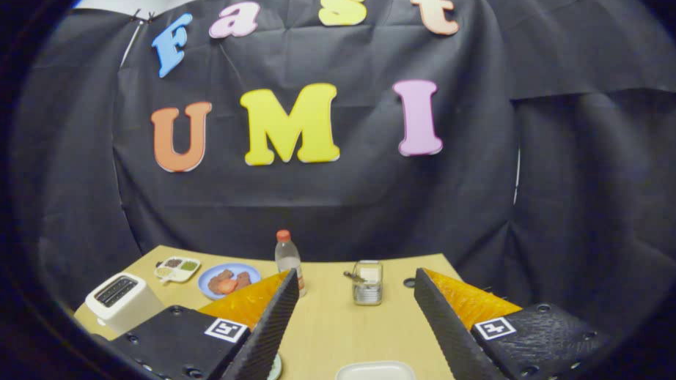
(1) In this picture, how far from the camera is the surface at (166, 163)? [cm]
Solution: That's 83.1 cm.
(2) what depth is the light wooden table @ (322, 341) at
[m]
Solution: It's about 0.421 m away.
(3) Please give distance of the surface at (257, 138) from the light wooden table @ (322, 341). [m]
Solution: approx 0.790 m
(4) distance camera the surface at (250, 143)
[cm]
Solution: Looks like 84.8 cm.
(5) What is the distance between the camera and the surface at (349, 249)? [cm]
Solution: Roughly 93.4 cm.
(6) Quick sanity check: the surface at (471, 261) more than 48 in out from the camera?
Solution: No.
